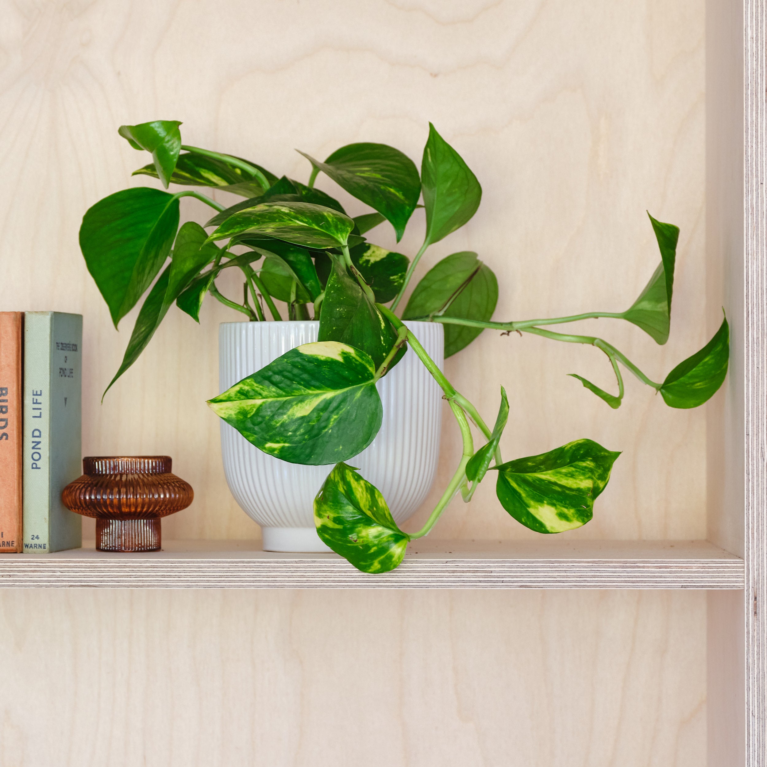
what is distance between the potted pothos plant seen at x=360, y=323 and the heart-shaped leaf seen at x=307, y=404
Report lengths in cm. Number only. 5.6
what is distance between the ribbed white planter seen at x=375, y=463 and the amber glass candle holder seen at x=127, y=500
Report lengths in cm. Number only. 15.1
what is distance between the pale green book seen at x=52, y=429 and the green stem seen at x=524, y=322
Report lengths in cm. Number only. 29.8
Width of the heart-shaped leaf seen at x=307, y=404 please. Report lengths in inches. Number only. 2.5
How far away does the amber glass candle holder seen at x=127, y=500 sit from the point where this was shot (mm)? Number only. 757
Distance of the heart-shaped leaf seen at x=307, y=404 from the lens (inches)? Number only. 26.3
